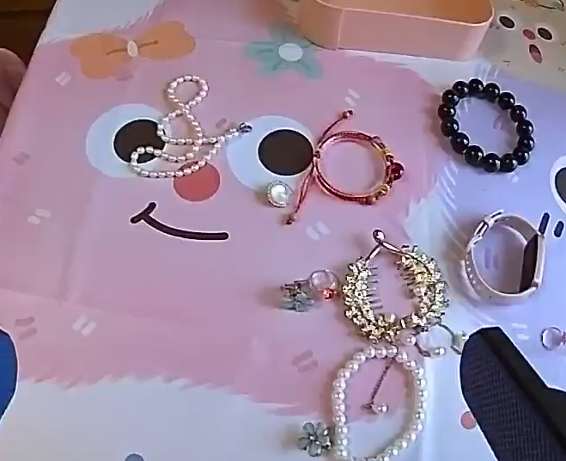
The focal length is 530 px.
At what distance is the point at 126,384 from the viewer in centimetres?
31.6

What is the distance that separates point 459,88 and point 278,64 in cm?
15.6

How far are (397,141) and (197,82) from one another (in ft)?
0.553

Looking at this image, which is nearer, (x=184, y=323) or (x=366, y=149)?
(x=184, y=323)

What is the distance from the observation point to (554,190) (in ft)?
1.301

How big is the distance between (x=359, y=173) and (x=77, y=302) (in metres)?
0.222

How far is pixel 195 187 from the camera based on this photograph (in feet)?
1.239

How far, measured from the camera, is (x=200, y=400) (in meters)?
0.316

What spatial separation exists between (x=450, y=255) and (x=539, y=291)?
0.076m

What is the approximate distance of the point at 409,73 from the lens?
0.438 metres

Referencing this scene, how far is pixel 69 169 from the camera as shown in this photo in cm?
37.9

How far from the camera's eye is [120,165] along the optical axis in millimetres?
382

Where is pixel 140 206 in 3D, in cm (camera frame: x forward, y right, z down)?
(36.9, -10.2, -1.6)

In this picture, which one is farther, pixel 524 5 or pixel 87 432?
pixel 524 5

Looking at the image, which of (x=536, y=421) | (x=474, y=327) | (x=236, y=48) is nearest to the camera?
(x=536, y=421)

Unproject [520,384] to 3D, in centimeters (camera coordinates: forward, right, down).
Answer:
(8.9, 4.5, 2.9)

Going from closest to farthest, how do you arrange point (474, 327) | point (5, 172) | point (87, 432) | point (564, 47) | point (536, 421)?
1. point (536, 421)
2. point (87, 432)
3. point (474, 327)
4. point (5, 172)
5. point (564, 47)

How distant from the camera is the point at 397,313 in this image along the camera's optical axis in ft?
1.137

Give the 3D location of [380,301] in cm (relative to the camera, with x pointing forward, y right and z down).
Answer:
(35.0, 6.5, 4.8)

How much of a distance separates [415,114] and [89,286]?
0.934 ft

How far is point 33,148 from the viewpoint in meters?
0.385

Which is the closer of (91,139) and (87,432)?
(87,432)

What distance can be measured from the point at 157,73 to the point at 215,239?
161 mm
